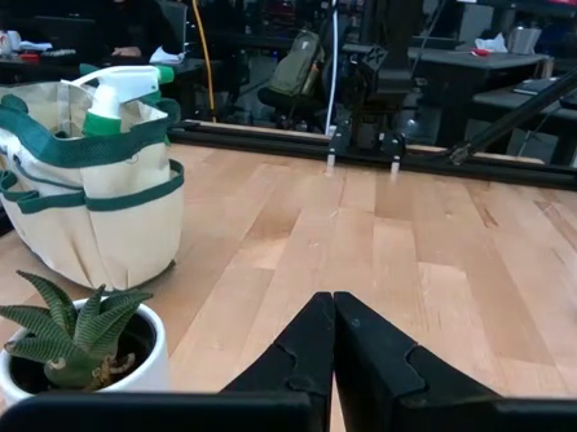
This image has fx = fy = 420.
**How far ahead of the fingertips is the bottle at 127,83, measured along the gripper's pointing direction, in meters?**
0.222

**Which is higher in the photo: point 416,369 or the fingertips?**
the fingertips

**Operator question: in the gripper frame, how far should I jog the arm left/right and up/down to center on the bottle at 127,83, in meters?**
0.128 to the left; 0.057 up

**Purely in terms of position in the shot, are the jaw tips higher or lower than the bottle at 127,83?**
lower

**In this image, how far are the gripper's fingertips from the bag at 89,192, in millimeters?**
225

